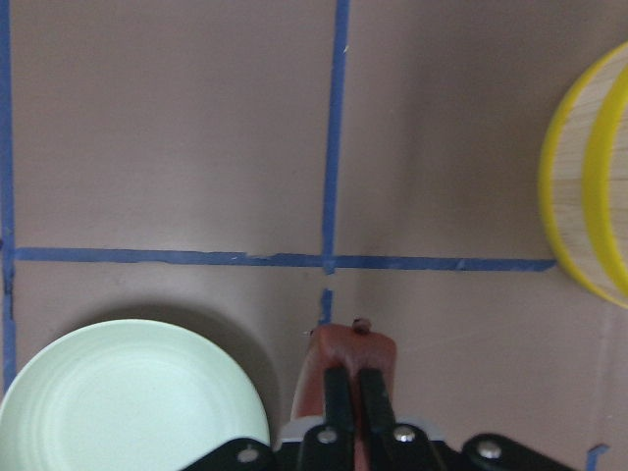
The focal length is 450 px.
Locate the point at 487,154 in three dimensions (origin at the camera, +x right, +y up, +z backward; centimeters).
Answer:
(13.3, 6.5, -35.6)

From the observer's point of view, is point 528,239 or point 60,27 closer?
point 60,27

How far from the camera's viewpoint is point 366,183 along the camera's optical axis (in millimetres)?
352

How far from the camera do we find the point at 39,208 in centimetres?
33.7

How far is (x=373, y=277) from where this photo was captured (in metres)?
0.360

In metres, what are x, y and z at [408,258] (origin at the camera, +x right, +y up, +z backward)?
(0.073, -0.017, -0.360)

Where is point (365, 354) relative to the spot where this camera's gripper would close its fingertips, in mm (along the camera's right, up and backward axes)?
(5, 15, -2)

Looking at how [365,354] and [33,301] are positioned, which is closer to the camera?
[365,354]

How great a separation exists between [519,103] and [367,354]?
277mm

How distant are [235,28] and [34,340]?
0.920ft

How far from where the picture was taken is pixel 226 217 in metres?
0.347

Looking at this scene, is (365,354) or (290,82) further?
(290,82)

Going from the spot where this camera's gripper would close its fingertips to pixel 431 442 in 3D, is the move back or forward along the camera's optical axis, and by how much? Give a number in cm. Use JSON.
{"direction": "back", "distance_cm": 4.7}

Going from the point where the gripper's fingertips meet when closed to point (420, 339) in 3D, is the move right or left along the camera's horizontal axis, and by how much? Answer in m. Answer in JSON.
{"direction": "right", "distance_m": 0.072}

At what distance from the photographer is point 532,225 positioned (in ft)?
1.196

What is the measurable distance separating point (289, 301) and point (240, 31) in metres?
0.205

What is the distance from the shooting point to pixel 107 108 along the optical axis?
33.3 centimetres

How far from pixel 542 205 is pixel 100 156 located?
33.8 cm

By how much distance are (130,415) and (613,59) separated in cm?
45.5

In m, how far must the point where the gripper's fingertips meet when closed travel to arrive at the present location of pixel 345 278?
0.200

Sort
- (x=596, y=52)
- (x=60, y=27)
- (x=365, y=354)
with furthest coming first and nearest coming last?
1. (x=596, y=52)
2. (x=60, y=27)
3. (x=365, y=354)

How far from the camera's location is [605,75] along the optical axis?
0.323 metres

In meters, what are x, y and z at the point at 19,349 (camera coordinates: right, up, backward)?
(-0.228, -0.086, -0.348)

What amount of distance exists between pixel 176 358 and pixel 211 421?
5.7 centimetres

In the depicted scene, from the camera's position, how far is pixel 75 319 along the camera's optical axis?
0.348 m

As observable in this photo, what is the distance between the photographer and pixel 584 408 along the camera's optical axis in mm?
387

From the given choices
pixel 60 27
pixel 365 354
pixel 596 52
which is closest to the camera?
pixel 365 354
